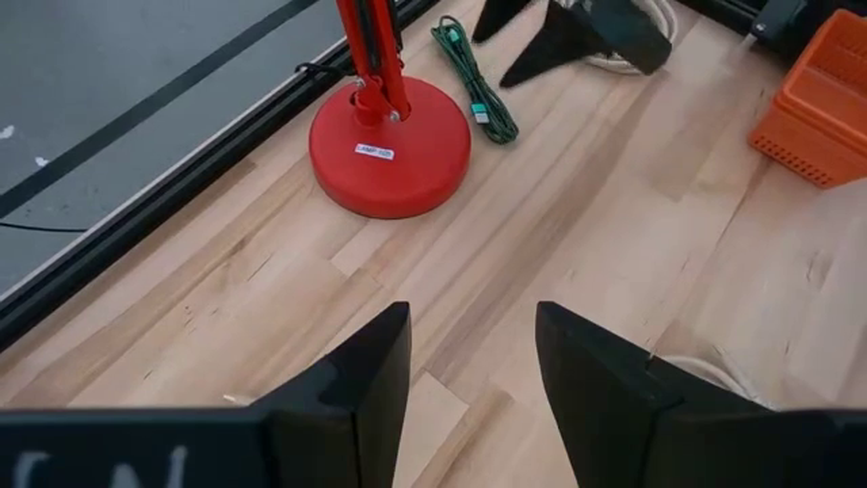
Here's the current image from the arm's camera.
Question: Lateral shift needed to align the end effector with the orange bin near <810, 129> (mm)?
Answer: Right: 322 millimetres

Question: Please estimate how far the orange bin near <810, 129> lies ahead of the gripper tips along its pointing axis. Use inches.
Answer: 12.0 inches

